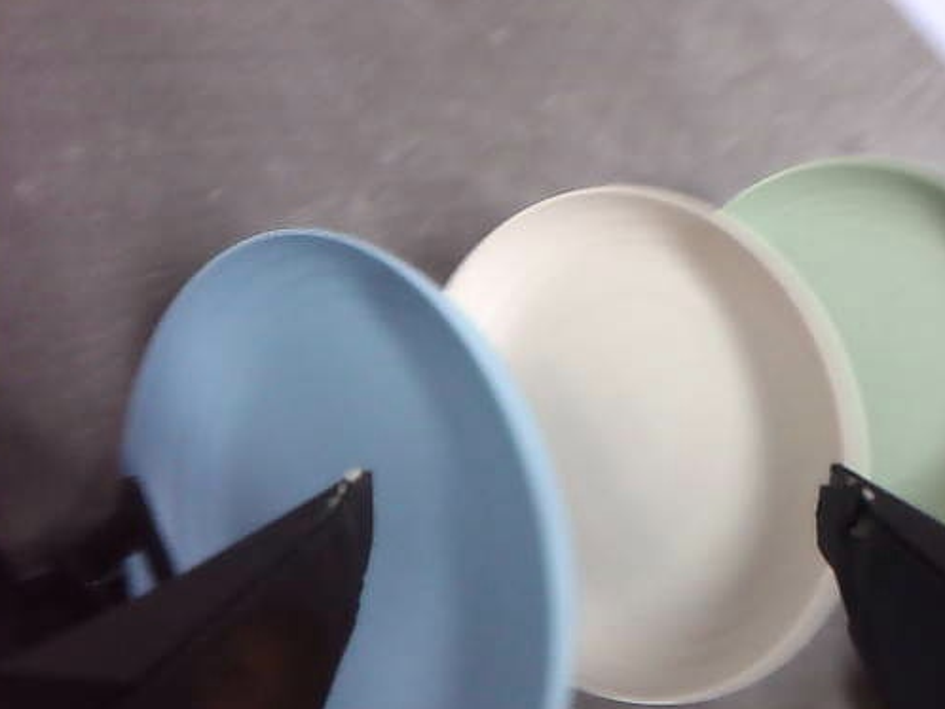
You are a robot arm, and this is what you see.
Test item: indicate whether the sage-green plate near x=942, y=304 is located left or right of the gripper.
Right.

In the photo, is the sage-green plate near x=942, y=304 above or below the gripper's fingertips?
Above.

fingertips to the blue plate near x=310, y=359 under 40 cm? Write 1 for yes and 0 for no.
1

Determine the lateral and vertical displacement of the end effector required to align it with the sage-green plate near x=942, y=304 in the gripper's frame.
17.8 cm to the right and 7.6 cm down.

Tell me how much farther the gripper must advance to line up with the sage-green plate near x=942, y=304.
About 31.0 cm.

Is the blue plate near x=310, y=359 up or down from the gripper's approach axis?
Down.

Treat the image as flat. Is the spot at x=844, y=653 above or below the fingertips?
Below.

